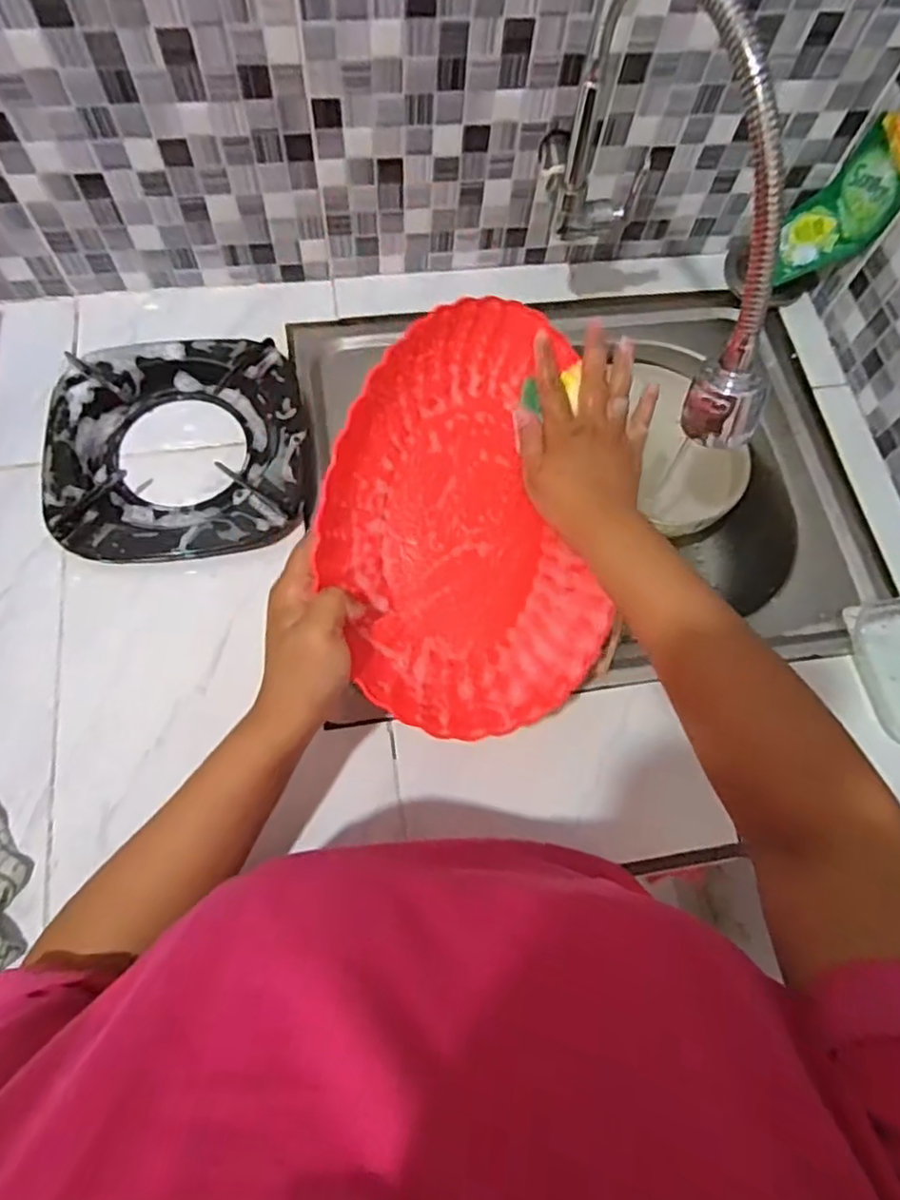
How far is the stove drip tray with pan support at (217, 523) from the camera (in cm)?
57.0
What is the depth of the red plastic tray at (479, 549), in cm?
44.1
